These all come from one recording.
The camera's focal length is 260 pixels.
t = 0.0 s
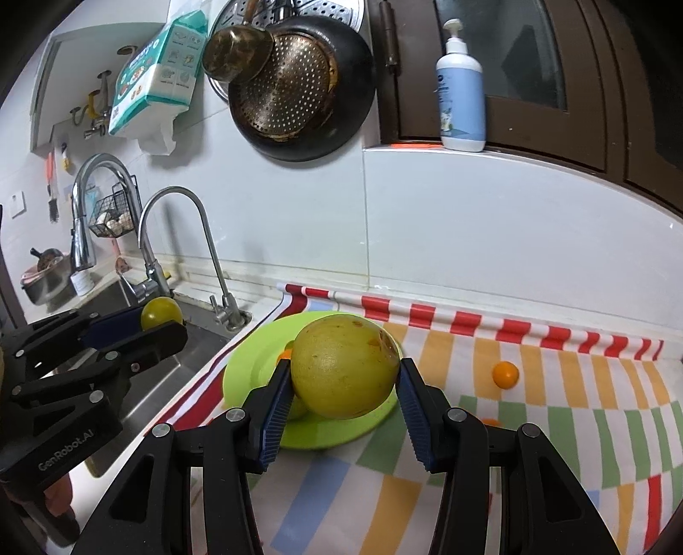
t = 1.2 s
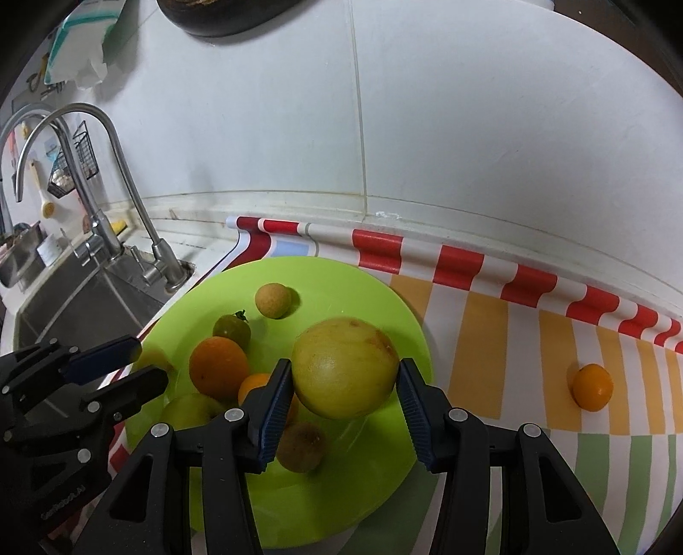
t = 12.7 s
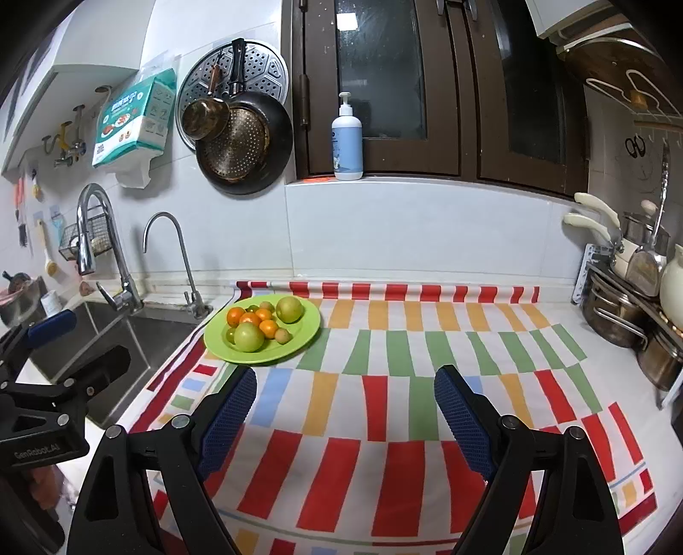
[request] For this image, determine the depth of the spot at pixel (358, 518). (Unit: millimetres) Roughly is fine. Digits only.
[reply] 182
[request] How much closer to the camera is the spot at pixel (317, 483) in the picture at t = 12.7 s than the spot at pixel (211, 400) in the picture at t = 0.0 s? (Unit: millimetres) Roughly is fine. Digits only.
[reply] 58
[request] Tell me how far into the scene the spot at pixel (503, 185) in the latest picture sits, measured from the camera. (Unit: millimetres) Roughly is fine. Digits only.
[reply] 489
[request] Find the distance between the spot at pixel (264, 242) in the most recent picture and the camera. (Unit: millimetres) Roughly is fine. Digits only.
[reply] 562
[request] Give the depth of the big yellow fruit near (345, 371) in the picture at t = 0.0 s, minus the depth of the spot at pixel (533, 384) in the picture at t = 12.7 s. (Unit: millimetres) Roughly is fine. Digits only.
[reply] -209
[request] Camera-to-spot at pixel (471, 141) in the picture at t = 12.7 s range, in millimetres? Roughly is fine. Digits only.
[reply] 460
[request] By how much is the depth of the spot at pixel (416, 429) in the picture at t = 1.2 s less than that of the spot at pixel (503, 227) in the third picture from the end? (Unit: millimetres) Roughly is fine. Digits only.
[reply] 197
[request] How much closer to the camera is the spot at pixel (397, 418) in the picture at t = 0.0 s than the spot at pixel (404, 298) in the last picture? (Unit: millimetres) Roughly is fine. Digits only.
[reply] 300
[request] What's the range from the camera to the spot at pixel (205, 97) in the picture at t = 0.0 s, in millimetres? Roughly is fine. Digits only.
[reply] 327
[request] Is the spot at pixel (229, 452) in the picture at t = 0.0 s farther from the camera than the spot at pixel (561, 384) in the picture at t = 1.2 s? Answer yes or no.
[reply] No.
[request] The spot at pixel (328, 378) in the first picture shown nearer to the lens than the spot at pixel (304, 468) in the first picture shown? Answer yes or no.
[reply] Yes.
